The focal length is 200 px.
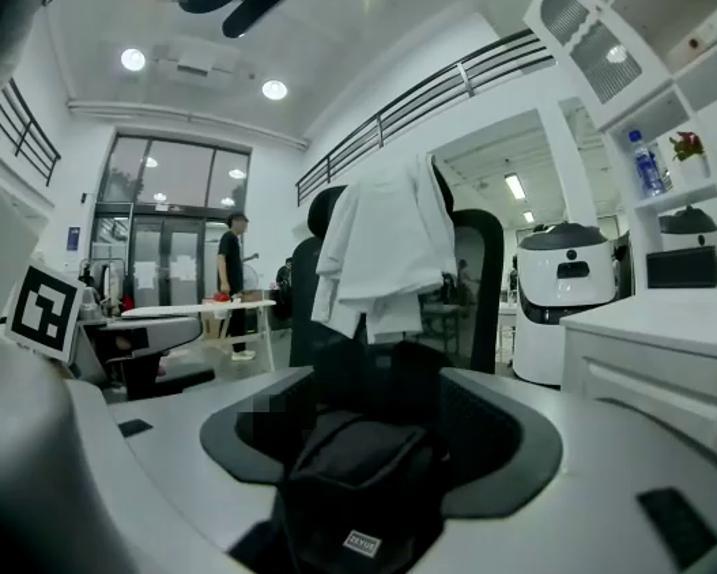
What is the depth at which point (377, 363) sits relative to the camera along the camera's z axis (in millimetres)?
387

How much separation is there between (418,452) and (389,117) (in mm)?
3716

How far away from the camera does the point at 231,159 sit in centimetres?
398.5

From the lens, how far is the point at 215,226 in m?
3.904

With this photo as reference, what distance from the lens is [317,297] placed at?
451 millimetres

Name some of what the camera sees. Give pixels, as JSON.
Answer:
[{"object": "single black bag", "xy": [350, 487]}]

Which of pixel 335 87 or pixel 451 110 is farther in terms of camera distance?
pixel 335 87

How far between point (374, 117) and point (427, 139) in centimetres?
144.0

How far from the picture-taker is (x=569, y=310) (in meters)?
0.702

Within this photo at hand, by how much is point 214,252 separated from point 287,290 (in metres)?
1.954

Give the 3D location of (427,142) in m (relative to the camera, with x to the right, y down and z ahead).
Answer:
(0.794, -1.712, 1.998)

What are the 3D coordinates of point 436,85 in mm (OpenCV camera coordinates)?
(986, -2724, 1908)

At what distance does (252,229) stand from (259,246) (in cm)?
41.7

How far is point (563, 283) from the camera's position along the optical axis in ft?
2.384

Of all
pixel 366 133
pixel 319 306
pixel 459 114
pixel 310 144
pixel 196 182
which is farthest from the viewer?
pixel 310 144

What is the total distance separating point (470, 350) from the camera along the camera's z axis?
328 mm

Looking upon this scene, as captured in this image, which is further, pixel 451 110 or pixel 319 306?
pixel 451 110

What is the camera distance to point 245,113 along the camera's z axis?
11.460ft
